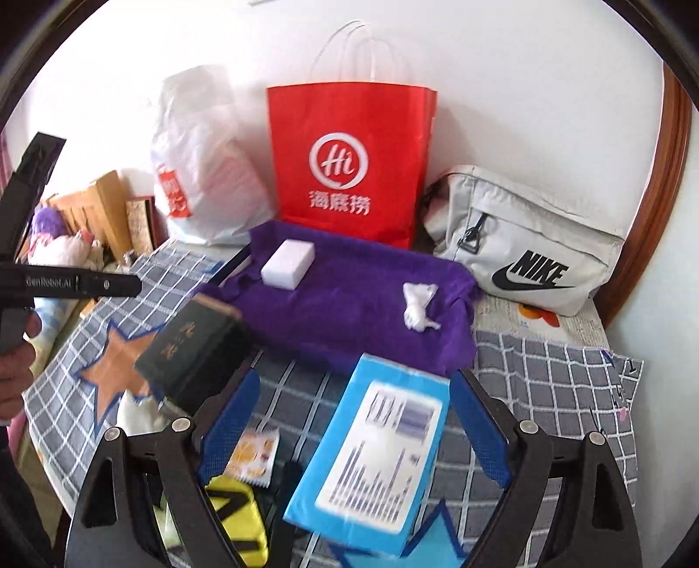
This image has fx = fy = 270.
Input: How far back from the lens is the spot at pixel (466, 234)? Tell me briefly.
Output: The distance between the lens and the spot at pixel (466, 234) is 14.2in.
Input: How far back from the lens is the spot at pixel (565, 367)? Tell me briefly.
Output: The distance between the lens and the spot at pixel (565, 367) is 11.3in.
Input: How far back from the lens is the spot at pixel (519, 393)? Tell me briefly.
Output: The distance between the lens and the spot at pixel (519, 393) is 10.3in.
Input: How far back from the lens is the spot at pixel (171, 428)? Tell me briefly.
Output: The distance between the lens and the spot at pixel (171, 428) is 2.4in.
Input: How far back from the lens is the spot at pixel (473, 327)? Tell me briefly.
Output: The distance between the lens and the spot at pixel (473, 327) is 13.3in.
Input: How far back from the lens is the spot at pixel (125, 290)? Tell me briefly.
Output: The distance between the lens and the spot at pixel (125, 290) is 5.9in.
